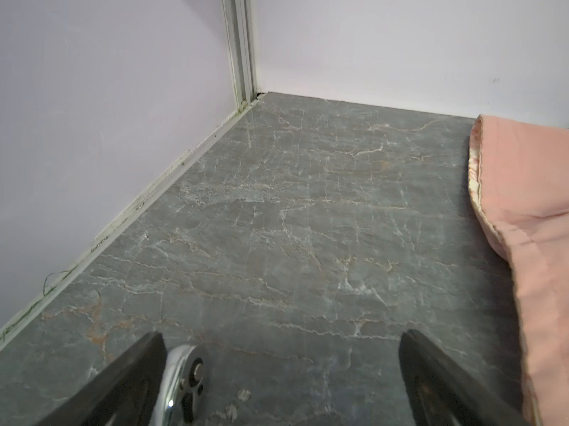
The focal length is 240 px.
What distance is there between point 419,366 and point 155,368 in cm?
9.2

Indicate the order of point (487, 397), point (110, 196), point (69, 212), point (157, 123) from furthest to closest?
point (157, 123)
point (110, 196)
point (69, 212)
point (487, 397)

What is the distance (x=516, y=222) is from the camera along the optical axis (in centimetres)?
21.0

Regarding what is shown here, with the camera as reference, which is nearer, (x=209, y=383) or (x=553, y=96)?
(x=209, y=383)

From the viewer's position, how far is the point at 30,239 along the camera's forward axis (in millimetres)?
204

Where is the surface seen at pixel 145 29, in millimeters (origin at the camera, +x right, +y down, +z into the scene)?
(-156, -193, 261)

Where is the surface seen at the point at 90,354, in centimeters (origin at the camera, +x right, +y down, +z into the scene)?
(-13.0, 8.8, 15.7)

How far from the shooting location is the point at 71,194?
22.6 cm

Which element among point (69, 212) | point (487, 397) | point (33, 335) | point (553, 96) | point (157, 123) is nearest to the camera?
point (487, 397)

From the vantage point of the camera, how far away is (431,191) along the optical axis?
0.839 ft

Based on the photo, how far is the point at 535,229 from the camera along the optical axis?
0.605 ft

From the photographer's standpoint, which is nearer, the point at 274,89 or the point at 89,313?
the point at 89,313

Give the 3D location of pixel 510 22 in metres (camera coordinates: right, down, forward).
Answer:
(0.293, -0.231, 0.315)

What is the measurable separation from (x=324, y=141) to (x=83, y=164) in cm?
27.5

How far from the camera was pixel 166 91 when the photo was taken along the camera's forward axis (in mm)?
304

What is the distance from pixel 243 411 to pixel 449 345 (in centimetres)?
13.3

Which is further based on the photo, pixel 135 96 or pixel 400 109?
pixel 400 109

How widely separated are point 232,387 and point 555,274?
0.206m

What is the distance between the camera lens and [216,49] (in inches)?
14.87

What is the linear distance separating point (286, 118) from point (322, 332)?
0.299m

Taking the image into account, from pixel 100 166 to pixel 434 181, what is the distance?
1.173ft

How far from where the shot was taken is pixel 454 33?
0.337 metres

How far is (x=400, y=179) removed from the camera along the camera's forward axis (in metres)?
0.270
